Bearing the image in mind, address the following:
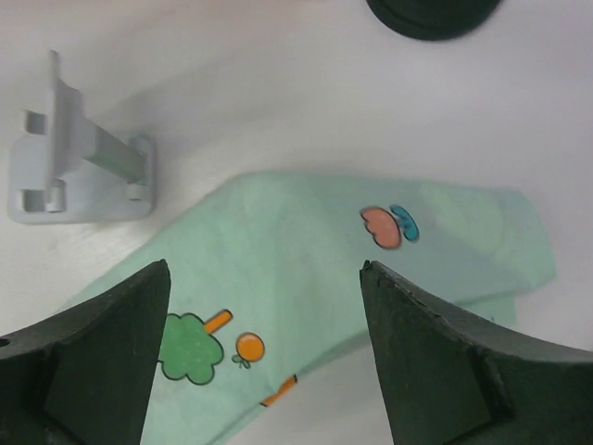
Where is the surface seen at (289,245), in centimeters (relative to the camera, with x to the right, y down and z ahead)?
(-0.5, 1.4, 25.5)

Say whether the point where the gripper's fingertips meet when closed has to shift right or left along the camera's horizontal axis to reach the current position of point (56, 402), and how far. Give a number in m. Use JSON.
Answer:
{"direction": "left", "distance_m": 0.030}

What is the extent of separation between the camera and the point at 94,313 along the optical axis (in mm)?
90

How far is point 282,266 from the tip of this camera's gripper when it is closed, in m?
0.112

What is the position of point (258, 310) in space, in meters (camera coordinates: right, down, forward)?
(-0.026, 0.060, 0.273)

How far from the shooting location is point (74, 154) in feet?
0.626

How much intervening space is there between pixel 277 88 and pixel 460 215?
16.1 cm

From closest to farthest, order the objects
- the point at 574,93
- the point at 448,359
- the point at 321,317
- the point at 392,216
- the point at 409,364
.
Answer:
the point at 448,359
the point at 409,364
the point at 321,317
the point at 392,216
the point at 574,93

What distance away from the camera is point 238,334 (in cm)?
27.4

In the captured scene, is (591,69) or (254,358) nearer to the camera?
(254,358)

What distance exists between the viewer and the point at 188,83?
1.000 ft

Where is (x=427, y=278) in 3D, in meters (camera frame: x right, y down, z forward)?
(0.076, 0.033, 0.238)

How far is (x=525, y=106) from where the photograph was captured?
1.013ft

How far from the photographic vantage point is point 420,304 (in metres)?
0.102

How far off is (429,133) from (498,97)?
59mm

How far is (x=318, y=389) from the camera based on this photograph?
27.7 centimetres

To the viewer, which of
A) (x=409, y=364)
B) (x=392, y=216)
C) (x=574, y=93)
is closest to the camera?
(x=409, y=364)

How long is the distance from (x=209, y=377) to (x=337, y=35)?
0.271 meters

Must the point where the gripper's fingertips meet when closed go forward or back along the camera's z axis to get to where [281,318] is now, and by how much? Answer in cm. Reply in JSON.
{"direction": "forward", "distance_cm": 11.1}

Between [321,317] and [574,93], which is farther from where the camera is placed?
[574,93]

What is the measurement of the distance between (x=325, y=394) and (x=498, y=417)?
23.0 cm

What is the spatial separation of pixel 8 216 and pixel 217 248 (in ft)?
0.532

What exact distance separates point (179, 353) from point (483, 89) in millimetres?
294

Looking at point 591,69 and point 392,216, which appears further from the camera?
point 591,69

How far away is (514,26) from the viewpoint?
0.317 meters

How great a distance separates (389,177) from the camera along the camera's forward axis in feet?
0.977

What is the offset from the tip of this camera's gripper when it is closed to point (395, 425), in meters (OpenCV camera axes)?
(0.039, 0.040, -0.035)
